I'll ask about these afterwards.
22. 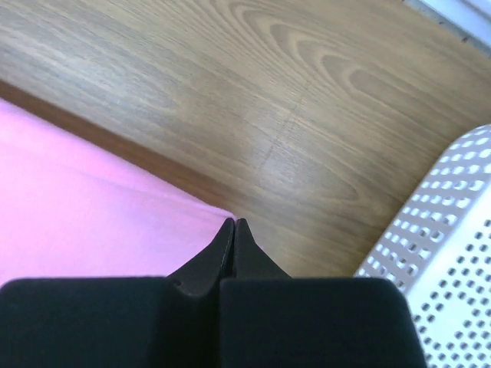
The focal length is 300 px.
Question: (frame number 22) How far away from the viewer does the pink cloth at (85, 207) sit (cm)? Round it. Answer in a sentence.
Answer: Measured from the camera, the pink cloth at (85, 207) is 21 cm away.

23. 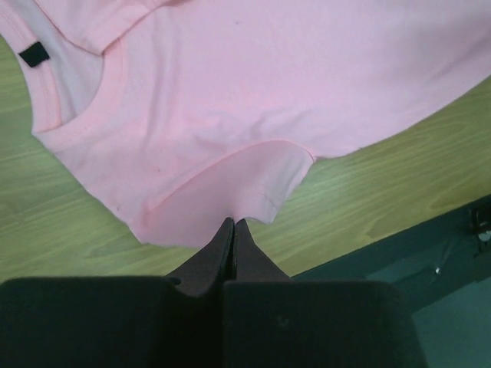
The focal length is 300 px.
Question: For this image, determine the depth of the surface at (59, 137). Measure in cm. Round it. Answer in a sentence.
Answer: The distance from the camera to the surface at (59, 137) is 27 cm.

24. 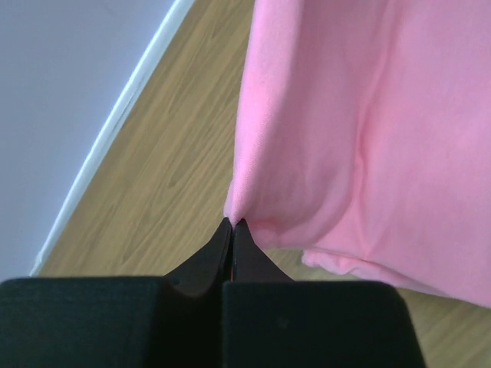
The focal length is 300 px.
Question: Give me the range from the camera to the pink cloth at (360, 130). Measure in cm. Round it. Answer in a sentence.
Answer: Looking through the camera, the pink cloth at (360, 130) is about 21 cm away.

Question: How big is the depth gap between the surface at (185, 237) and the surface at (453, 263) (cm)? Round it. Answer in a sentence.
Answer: The surface at (185, 237) is more remote from the camera than the surface at (453, 263) by 15 cm.

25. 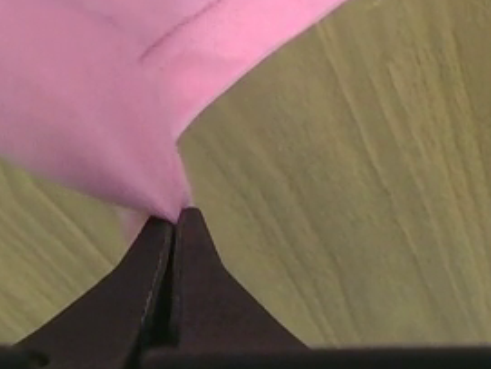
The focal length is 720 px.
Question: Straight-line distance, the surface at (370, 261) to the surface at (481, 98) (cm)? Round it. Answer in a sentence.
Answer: The surface at (370, 261) and the surface at (481, 98) are 8 cm apart.

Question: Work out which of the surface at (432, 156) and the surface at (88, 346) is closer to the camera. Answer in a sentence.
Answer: Comparing how far the surface at (432, 156) and the surface at (88, 346) are from the camera, the nearer is the surface at (88, 346).

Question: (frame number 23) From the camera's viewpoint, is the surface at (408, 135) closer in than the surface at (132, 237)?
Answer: No

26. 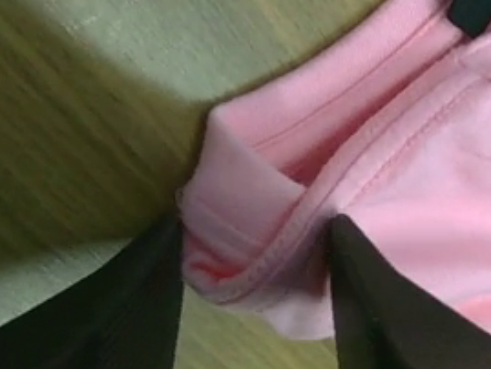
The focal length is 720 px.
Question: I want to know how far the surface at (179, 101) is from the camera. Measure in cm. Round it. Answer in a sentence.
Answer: The depth of the surface at (179, 101) is 14 cm.

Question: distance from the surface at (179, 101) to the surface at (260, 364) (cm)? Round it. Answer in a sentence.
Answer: From the surface at (179, 101) to the surface at (260, 364) it is 8 cm.

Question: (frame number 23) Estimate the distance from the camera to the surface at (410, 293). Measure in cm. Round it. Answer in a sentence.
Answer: The surface at (410, 293) lies at roughly 42 cm from the camera.

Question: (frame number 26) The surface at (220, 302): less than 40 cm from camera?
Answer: Yes

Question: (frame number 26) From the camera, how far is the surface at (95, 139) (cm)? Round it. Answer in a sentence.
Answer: The depth of the surface at (95, 139) is 14 cm.

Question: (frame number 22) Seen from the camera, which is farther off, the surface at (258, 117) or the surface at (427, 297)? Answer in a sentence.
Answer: Comparing the surface at (258, 117) with the surface at (427, 297), the object at greater depth is the surface at (258, 117).

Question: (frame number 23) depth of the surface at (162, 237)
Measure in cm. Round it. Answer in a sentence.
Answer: Measured from the camera, the surface at (162, 237) is 31 cm away.

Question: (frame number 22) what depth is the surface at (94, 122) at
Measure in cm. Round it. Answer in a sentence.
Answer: The surface at (94, 122) lies at roughly 20 cm from the camera.

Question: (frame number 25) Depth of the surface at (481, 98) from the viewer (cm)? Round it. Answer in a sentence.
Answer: The picture puts the surface at (481, 98) at a depth of 25 cm.

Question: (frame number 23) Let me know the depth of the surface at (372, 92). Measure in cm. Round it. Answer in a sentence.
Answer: Seen from the camera, the surface at (372, 92) lies at a depth of 36 cm.

